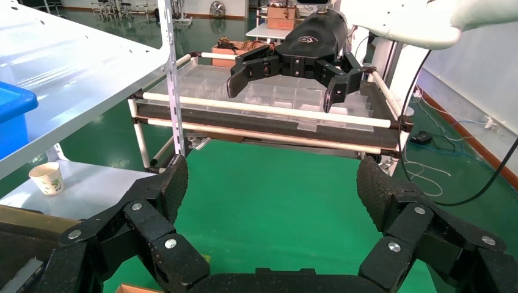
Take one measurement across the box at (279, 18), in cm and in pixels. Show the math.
Real size ≈ 35.8 cm
Edge pixels: (267, 18), (295, 18)
Size in the image = 295 - 267 = 28 px
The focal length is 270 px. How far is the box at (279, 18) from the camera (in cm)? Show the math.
Depth = focal length * real size / size in the image = 270 * 35.8 / 28 = 345.2 cm
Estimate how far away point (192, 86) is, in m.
1.222
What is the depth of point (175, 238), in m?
0.088
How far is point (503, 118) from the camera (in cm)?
209.5
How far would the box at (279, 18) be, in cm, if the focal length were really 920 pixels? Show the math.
Depth = focal length * real size / size in the image = 920 * 35.8 / 28 = 1176.3 cm
